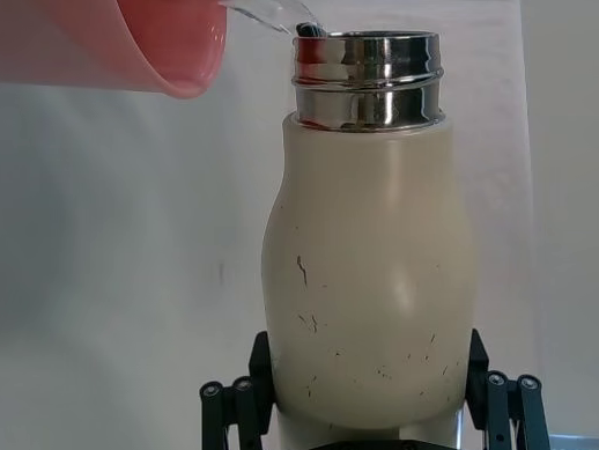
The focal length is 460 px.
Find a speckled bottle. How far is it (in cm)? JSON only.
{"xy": [370, 262], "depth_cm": 12.0}
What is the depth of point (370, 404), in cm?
13.7
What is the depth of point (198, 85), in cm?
13.2
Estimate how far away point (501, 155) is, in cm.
58.2
